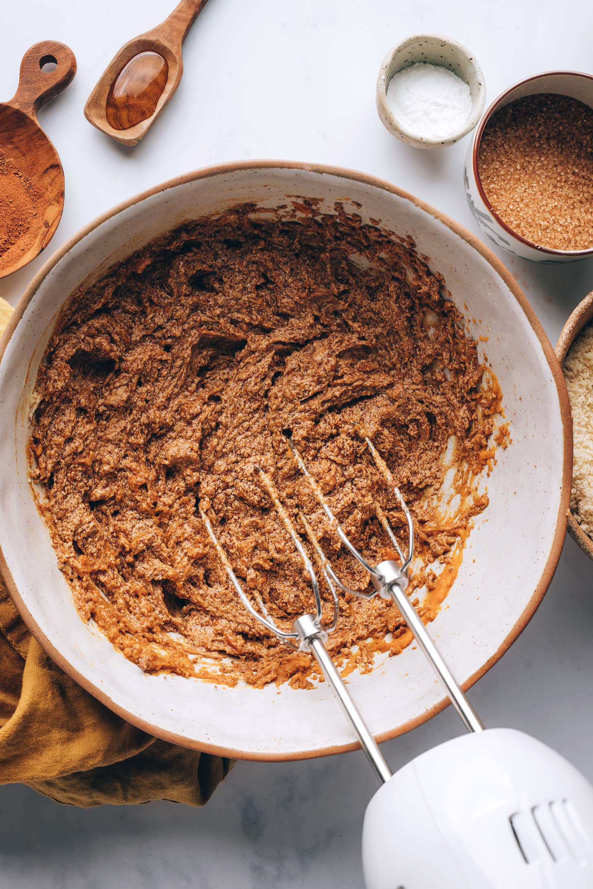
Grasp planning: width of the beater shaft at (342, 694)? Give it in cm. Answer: 0.5 cm
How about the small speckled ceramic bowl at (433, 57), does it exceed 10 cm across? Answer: no
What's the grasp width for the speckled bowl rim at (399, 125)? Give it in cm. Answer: 5.8 cm
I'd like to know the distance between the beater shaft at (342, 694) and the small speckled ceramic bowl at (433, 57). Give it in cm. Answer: 32.5 cm
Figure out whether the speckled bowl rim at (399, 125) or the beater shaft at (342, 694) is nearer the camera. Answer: the beater shaft
